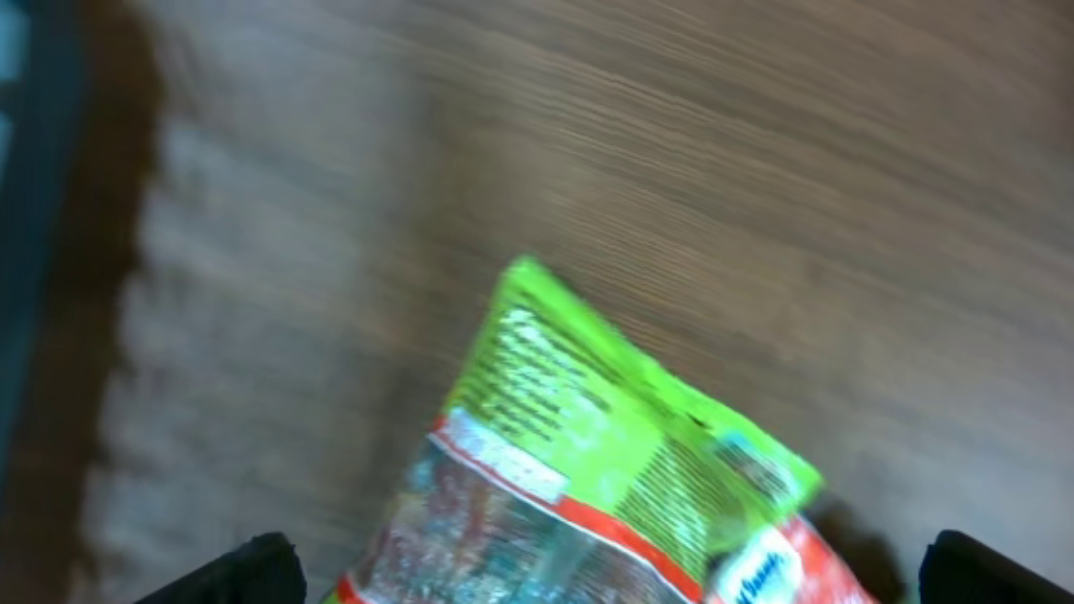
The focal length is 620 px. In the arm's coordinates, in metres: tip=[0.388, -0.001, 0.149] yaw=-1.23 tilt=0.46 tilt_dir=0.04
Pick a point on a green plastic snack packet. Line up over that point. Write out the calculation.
Green plastic snack packet: at (595, 478)
Spot straight below the gripper: (560, 437)
Gap right in the image ~ 0.012 m
Gap up in the image ~ -0.015 m
Image right, in the arm's axes = (cos(yaw), sin(yaw)) = (cos(-1.23), sin(-1.23)) = (0.334, -0.942)
Image up, in the arm's axes = (-sin(yaw), cos(yaw)) = (0.942, 0.334)
Move = gap right * image right + gap up * image up = 0.012 * (0.334, -0.942) + (-0.015) * (0.942, 0.334) = (-0.010, -0.016) m
Goal = tip + move = (0.388, -0.001) + (-0.010, -0.016) = (0.378, -0.017) m
Length of the move = sqrt((-0.010)**2 + (-0.016)**2) = 0.019 m
Already lined up (within 0.02 m)? 0.019 < 0.02, so yes
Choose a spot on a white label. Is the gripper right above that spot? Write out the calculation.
White label: at (764, 574)
Spot straight below the gripper: (560, 437)
Gap right in the image ~ 0.081 m
Gap up in the image ~ -0.057 m
Image right, in the arm's axes = (cos(yaw), sin(yaw)) = (cos(-1.23), sin(-1.23)) = (0.334, -0.942)
Image up, in the arm's axes = (-sin(yaw), cos(yaw)) = (0.942, 0.334)
Move = gap right * image right + gap up * image up = 0.081 * (0.334, -0.942) + (-0.057) * (0.942, 0.334) = (-0.027, -0.095) m
Goal = tip + move = (0.388, -0.001) + (-0.027, -0.095) = (0.361, -0.096) m
Length of the move = sqrt((-0.027)**2 + (-0.095)**2) = 0.099 m
Lined up (within 0.02 m)? 0.099 >= 0.02, so no
